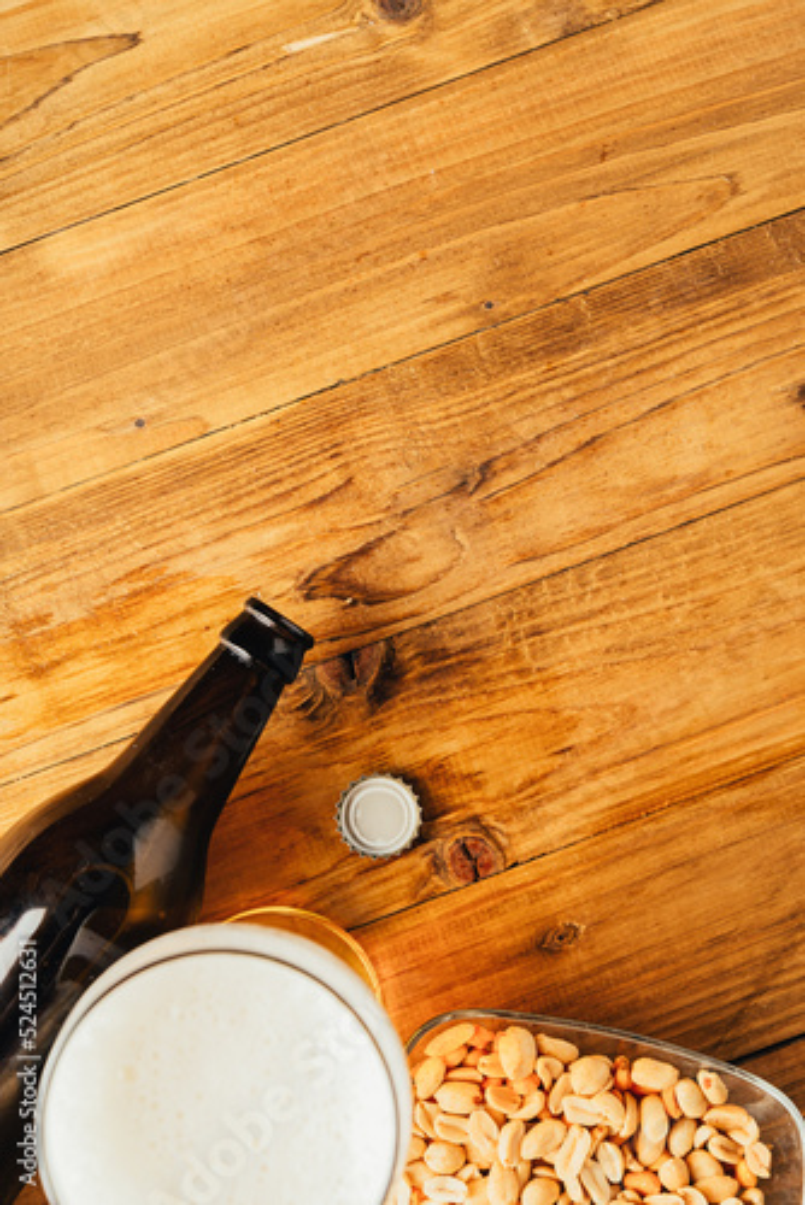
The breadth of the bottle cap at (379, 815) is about 0.032 m.
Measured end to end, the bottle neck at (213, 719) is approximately 0.087 m.
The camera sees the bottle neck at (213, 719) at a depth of 0.561 m.
